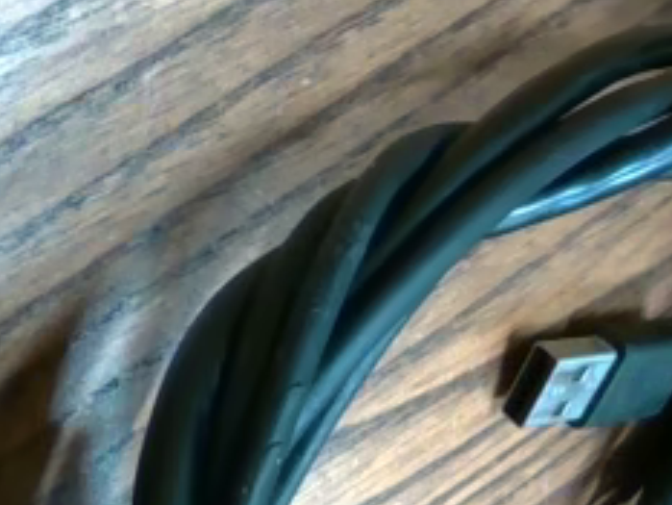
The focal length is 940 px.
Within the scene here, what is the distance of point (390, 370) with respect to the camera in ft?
0.396

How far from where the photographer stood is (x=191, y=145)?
9.3cm

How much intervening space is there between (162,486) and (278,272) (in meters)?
0.023

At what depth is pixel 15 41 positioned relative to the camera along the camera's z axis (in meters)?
0.079

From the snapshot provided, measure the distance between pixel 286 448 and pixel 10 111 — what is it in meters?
0.040

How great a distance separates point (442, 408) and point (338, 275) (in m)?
0.047

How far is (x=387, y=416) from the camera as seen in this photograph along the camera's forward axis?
123mm

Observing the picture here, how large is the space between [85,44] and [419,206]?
35 mm

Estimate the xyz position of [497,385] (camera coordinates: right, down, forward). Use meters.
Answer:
(0.022, 0.019, 0.135)

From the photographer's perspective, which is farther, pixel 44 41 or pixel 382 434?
pixel 382 434

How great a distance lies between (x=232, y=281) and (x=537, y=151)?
0.109 ft

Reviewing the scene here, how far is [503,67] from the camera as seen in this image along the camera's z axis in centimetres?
11.6

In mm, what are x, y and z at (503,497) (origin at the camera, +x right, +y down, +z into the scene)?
(24, 37, 144)

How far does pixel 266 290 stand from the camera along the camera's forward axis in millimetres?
89

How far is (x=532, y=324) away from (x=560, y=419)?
0.016m

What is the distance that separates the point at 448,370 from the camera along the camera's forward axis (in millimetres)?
127

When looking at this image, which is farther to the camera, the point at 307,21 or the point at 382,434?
the point at 382,434

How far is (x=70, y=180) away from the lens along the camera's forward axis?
86 mm

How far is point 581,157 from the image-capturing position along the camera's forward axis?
3.98 inches

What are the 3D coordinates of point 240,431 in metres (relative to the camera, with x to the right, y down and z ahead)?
(-0.009, 0.016, 0.085)
